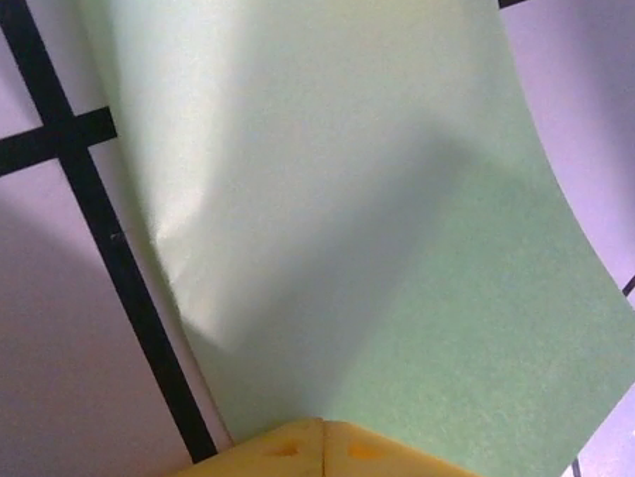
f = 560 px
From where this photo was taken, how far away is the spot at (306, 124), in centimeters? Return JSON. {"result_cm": 9.4}
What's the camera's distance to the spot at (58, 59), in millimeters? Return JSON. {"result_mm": 67}
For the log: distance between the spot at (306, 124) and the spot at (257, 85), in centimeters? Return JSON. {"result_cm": 1.1}
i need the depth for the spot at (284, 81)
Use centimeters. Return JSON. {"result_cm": 9.0}
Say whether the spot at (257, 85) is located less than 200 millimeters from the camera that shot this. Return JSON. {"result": true}
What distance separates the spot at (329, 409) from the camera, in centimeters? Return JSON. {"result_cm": 9.9}
